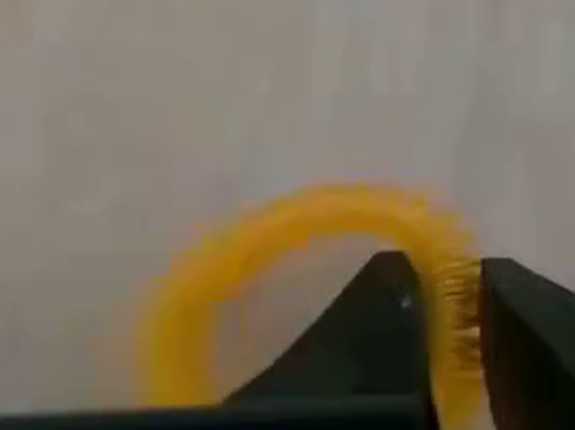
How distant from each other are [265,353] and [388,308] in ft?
0.133

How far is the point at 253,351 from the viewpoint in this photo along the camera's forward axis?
11.6cm

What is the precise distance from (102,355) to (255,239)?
3.0cm

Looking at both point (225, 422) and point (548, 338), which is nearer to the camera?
point (225, 422)

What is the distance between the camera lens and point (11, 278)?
12.0cm

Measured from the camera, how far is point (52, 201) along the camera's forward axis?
12.2cm

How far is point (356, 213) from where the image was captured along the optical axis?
4.71 inches

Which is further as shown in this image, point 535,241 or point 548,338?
point 535,241

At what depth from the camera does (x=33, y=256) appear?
0.396ft

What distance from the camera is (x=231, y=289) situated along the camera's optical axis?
118 mm

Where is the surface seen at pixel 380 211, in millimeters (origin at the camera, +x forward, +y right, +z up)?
(120, 16, 1)

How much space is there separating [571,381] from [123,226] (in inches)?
3.07

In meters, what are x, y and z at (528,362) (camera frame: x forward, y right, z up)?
(0.078, 0.027, -0.017)

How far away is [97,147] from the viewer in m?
0.123

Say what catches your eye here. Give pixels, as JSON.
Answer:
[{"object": "yellow ring", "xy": [253, 284]}]

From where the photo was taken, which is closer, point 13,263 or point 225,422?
point 225,422

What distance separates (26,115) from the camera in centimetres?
12.5
